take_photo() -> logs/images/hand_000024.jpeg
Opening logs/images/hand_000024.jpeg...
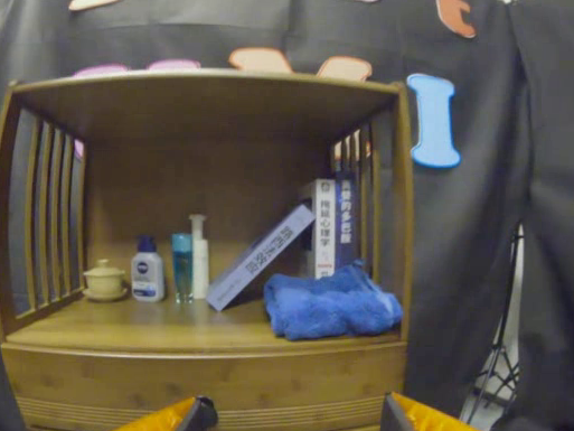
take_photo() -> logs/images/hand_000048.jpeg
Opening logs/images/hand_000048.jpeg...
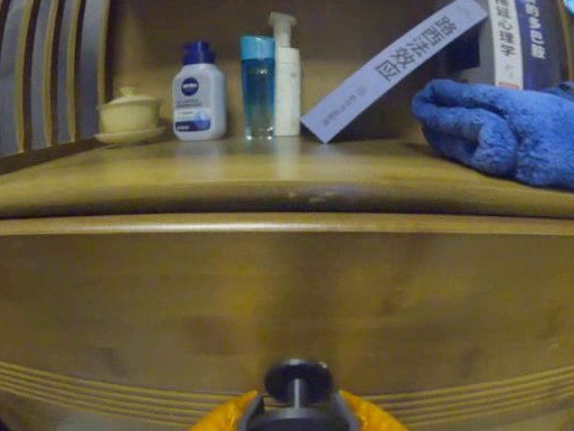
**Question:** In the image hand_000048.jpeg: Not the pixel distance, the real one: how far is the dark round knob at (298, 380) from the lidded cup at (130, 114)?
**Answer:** 38.8 centimetres

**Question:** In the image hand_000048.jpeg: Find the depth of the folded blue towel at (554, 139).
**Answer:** 14.5 centimetres

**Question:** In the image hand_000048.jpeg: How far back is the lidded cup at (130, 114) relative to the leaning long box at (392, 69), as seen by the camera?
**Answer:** 8.6 centimetres

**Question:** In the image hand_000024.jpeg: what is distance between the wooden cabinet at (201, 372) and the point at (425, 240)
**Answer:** 69.1 centimetres

